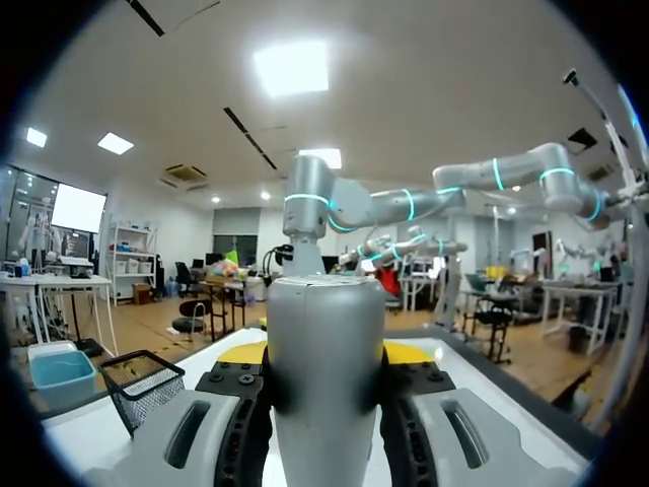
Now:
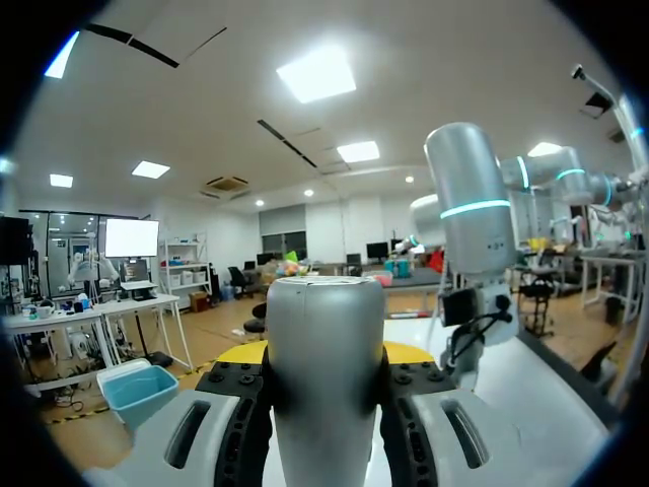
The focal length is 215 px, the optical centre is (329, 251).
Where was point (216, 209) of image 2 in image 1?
[173, 199]
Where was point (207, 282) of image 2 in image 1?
[152, 274]
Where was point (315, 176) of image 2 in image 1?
[274, 178]
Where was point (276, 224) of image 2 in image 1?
[229, 224]
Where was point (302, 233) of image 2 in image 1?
[254, 238]
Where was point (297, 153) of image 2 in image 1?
[258, 151]
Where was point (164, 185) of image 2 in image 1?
[126, 163]
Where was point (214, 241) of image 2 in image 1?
[166, 233]
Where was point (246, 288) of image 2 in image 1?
[191, 287]
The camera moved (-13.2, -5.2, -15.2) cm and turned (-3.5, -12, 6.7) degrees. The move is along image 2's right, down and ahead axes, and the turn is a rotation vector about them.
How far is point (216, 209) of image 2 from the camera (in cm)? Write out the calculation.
Match in image 1: (173, 199)
Lens distortion: too large to triangulate
Depth by eye ≈ 492.9 cm
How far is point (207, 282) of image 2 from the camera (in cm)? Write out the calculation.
Match in image 1: (152, 274)
Lens distortion: too large to triangulate
Depth by eye ≈ 433.3 cm
